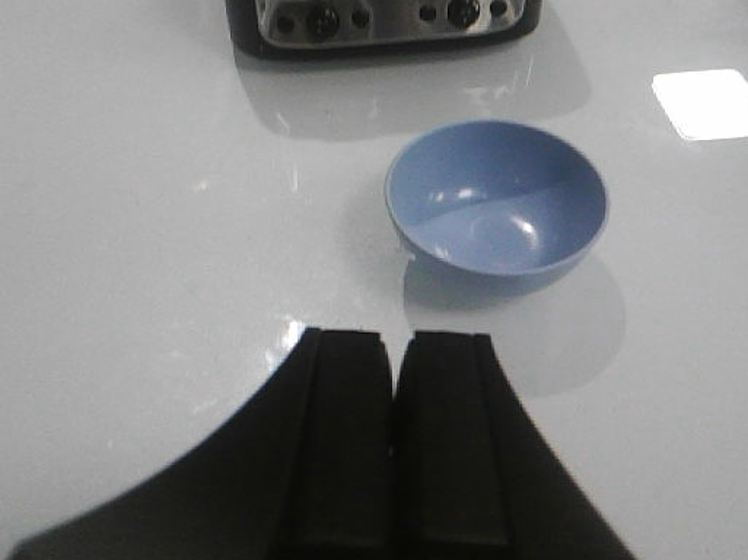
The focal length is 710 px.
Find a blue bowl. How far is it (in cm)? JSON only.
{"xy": [492, 200], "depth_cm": 47.6}
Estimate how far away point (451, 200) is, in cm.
47.3
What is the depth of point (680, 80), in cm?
58.1
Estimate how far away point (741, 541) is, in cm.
34.0
